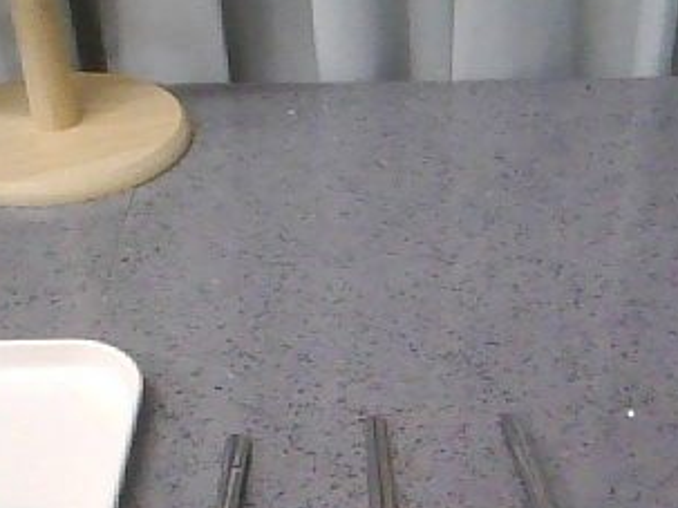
Q1. Relative to the camera, is the spot at pixel (77,27) nearer than the spot at pixel (144,227)? (yes/no)
A1. no

Q2. Depth ordering question: the spot at pixel (388,88) in front of the spot at pixel (361,218) relative to the camera? (yes/no)
A2. no

Q3. Along the viewing direction, how far away is the spot at pixel (495,468)? Roughly is fine. Tell me briefly.
A3. Maybe 16in.

Q4. Is the spot at pixel (372,269) or is the spot at pixel (247,450) the farther one from the camera? Answer in a sentence.
A4. It would be the spot at pixel (372,269).

Q5. How far is it from the spot at pixel (495,468) over to the spot at pixel (77,27)? Roughly is fine. Tell me briefly.
A5. Estimated: 17in.

Q6. If I drew a straight line from the spot at pixel (388,88) to the spot at pixel (247,450), how long would it be? Roughly is fine. Tell me briefly.
A6. Estimated: 13in.

Q7. Measure the spot at pixel (372,269) to the spot at pixel (144,227), straight line. Roughly is fine. Tell me briefly.
A7. About 5in apart.

